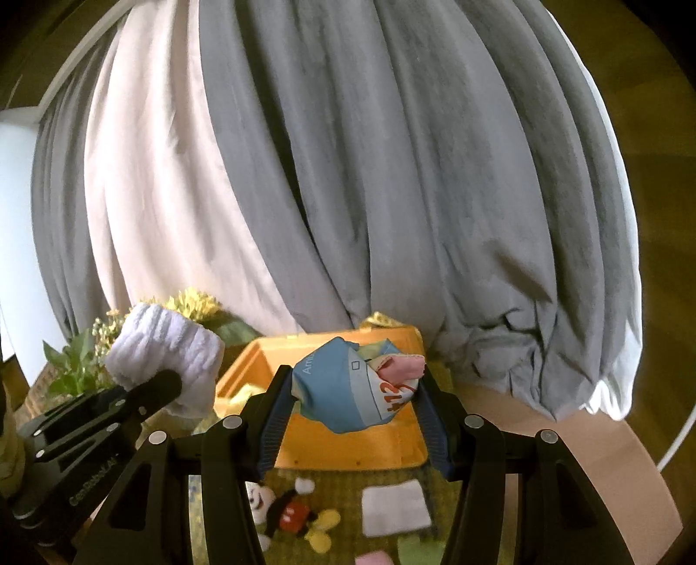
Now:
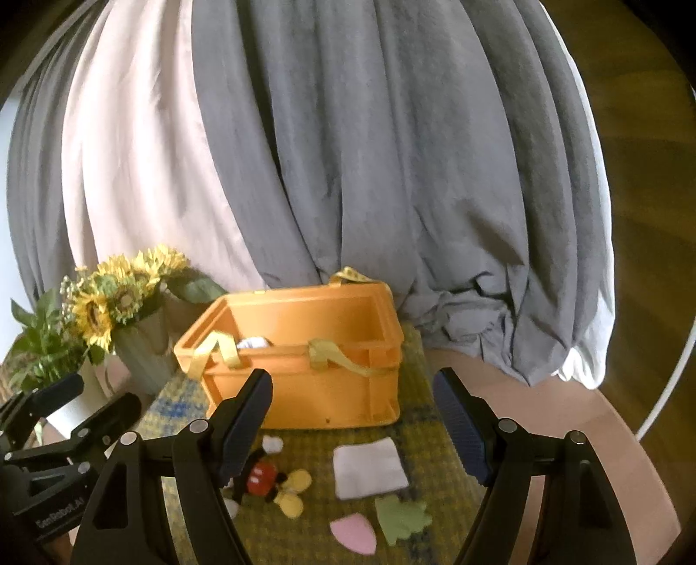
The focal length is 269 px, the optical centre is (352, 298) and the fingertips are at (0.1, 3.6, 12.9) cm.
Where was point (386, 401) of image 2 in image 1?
[414, 444]
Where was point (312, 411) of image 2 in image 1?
[343, 453]
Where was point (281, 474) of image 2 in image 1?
[312, 513]
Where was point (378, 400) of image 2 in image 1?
[406, 443]
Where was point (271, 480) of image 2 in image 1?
[302, 519]
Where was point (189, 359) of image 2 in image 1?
[224, 408]
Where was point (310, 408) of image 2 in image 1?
[341, 450]
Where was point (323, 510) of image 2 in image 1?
[350, 546]
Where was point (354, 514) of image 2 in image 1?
[378, 551]
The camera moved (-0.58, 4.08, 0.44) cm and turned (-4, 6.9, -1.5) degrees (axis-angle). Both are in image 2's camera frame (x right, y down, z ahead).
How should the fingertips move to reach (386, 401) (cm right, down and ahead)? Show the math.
Match in image 1: (414, 444)
Lens distortion: too large to triangulate
Depth by eye ≈ 33.7 cm
Right of the camera ≈ 4.6 cm
Down from the camera ≈ 13.7 cm
Offset = (right, down, depth) − fingertips = (4.6, 13.7, 33.7) − (0.1, 3.6, 12.9) = (4.5, 10.1, 20.8) cm
Between the fingers? no
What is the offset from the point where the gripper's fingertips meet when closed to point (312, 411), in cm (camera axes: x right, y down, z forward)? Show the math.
Match in image 1: (343, 453)
Lens distortion: too large to triangulate
Depth by eye ≈ 33.3 cm
Right of the camera ≈ -5.3 cm
Down from the camera ≈ 15.0 cm
Offset = (right, down, depth) − fingertips = (-5.3, 15.0, 33.3) − (0.1, 3.6, 12.9) = (-5.4, 11.4, 20.4) cm
Between the fingers? no
